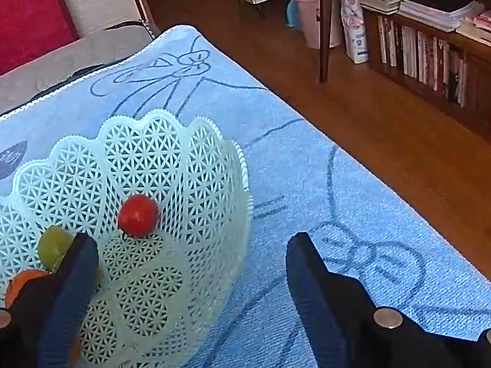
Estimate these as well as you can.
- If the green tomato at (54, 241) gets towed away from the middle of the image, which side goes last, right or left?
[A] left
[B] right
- B
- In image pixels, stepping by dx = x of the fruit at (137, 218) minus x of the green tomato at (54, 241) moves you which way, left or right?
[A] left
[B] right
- B
